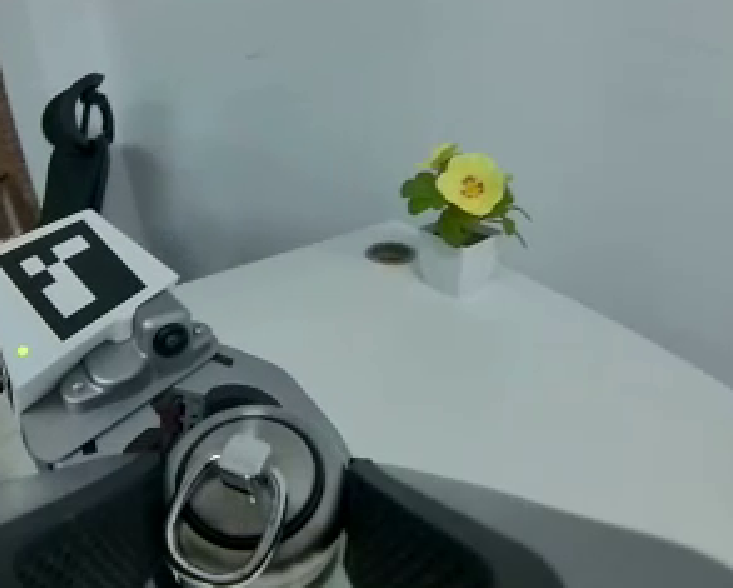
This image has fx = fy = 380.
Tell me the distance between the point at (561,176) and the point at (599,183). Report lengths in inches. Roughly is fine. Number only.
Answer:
2
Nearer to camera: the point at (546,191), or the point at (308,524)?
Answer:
point at (308,524)
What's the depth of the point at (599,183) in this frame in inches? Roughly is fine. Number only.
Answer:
22
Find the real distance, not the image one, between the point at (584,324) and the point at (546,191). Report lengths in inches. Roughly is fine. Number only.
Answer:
11
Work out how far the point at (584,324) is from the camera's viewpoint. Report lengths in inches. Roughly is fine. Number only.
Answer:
15
